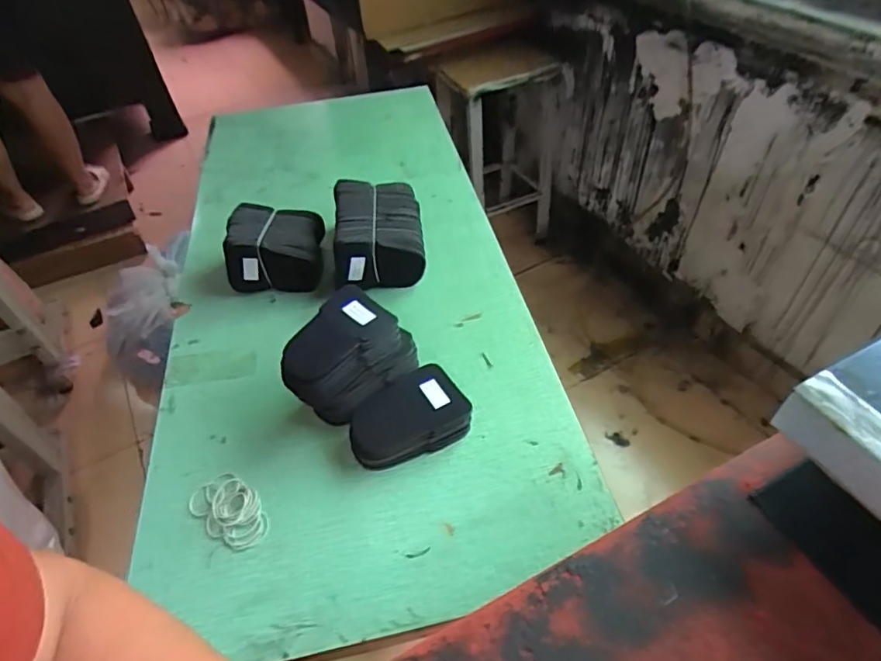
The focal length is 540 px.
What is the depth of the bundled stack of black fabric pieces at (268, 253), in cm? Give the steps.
Endpoints: (223, 249), (322, 249)
Physical size ≈ 15.8 cm
Size in the image = 322 − 223 = 99 px
Depth = focal length × physical size ÷ size in the image = 540 × 15.8 ÷ 99 = 86.2 cm
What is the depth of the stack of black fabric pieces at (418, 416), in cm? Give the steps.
Endpoints: (353, 455), (464, 394)
Physical size ≈ 15.5 cm
Size in the image = √((464 − 353)² + (455 − 394)²) = 127 px
Depth = focal length × physical size ÷ size in the image = 540 × 15.5 ÷ 127 = 65.9 cm
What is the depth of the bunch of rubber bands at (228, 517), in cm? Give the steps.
Endpoints: (207, 482), (255, 544)
Physical size ≈ 8.9 cm
Size in the image = √((255 − 207)² + (544 − 482)²) = 78 px
Depth = focal length × physical size ÷ size in the image = 540 × 8.9 ÷ 78 = 61.6 cm
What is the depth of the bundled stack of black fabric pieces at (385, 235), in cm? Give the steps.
Endpoints: (366, 182), (366, 289)
Physical size ≈ 17.5 cm
Size in the image = 289 − 182 = 107 px
Depth = focal length × physical size ÷ size in the image = 540 × 17.5 ÷ 107 = 88.3 cm
